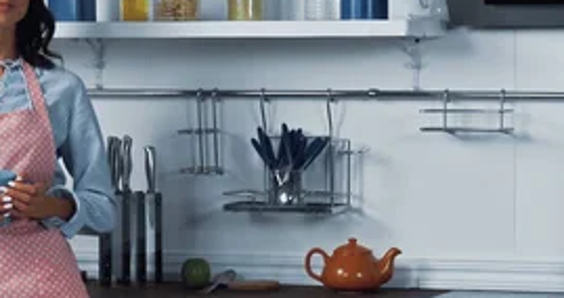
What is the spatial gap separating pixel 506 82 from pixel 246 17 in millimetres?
700

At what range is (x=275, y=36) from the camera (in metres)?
4.56

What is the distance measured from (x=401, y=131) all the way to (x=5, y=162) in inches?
44.0

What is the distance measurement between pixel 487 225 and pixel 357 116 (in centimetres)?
46

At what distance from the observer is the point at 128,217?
15.6 ft

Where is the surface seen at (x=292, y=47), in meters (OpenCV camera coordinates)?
(0.03, -0.28, 4.84)

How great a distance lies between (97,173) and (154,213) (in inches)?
19.0

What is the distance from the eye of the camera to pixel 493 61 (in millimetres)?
4662

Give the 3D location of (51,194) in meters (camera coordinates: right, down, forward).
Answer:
(-0.55, 0.11, 4.23)

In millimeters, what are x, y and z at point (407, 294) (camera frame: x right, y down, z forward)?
(320, 370, 4523)

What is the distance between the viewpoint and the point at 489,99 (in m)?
4.68

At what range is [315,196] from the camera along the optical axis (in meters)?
4.76

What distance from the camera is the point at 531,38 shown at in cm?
463

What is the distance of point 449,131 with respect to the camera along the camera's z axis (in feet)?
15.3

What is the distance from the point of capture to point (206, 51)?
490 centimetres

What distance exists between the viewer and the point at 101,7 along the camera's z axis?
4.97m

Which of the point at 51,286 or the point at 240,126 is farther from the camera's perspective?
the point at 240,126

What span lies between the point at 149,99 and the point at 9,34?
2.41 feet

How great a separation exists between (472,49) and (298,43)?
481 mm

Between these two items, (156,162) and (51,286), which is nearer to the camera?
(51,286)
